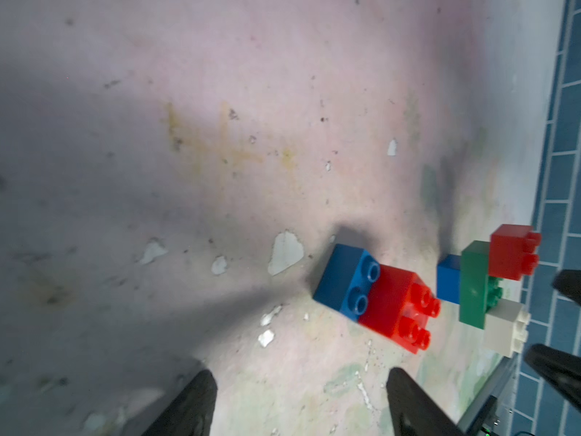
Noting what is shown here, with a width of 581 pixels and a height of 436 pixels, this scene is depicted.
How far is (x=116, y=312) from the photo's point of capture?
0.075 m

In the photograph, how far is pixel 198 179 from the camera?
0.086 metres

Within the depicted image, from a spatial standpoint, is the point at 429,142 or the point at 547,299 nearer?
the point at 429,142

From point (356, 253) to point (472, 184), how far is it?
0.196 meters

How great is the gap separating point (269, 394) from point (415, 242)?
13.8 centimetres

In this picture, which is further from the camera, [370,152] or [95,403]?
[370,152]

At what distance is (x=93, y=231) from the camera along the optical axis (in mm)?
71

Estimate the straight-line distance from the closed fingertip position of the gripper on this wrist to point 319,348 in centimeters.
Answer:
3.9

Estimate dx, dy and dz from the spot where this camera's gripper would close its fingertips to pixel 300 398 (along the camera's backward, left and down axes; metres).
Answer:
(-0.030, -0.001, 0.032)

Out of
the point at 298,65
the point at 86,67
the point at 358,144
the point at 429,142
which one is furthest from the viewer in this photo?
the point at 429,142

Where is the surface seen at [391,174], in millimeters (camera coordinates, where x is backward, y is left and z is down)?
(-152, -64, -25)

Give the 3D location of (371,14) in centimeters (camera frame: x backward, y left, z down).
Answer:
(-12.9, -4.2, -9.7)

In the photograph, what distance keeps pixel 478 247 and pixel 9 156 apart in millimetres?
260

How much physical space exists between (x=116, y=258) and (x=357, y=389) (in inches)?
6.12

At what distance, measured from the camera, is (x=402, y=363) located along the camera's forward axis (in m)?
0.186

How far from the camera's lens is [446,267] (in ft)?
0.666

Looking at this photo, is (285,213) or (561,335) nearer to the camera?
(285,213)

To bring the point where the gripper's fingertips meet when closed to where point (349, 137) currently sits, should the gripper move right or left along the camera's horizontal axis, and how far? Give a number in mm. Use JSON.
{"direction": "right", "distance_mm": 27}

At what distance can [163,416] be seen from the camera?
67mm

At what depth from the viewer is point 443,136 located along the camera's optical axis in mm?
191

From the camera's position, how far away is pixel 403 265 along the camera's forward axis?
0.561ft

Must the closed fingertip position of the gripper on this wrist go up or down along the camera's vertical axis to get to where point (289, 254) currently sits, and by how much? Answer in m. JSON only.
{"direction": "up", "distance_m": 0.040}

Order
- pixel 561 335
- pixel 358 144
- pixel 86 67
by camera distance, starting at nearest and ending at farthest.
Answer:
pixel 86 67
pixel 358 144
pixel 561 335

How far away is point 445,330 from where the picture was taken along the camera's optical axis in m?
0.234

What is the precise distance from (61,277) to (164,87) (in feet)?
0.189

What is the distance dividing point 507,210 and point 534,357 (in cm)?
25.4

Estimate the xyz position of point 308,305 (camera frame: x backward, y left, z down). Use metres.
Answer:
(-0.120, -0.009, 0.041)
